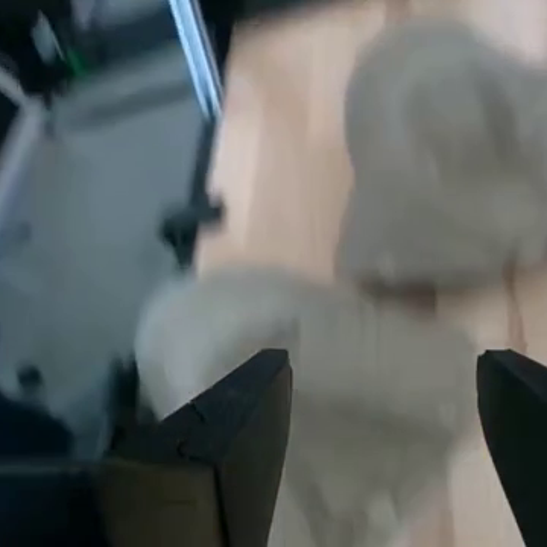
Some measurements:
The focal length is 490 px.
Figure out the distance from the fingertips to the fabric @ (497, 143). About 20.3 cm straight-line.
